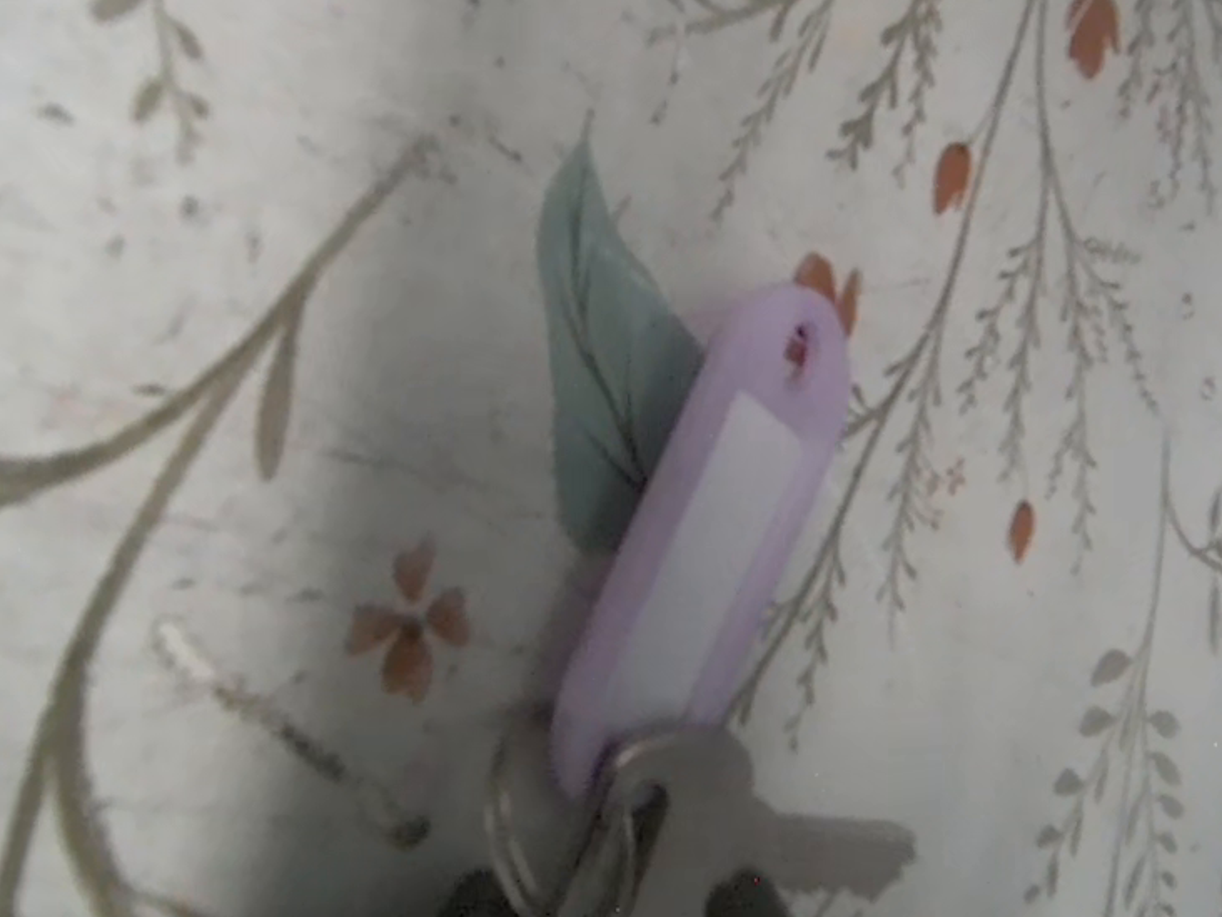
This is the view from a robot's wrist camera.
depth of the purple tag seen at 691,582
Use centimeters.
Somewhere near 9.8 centimeters.
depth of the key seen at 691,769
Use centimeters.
Somewhere near 9.6 centimeters.
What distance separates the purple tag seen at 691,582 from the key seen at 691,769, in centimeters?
~1.5 centimeters
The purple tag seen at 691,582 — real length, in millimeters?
close to 40 millimeters
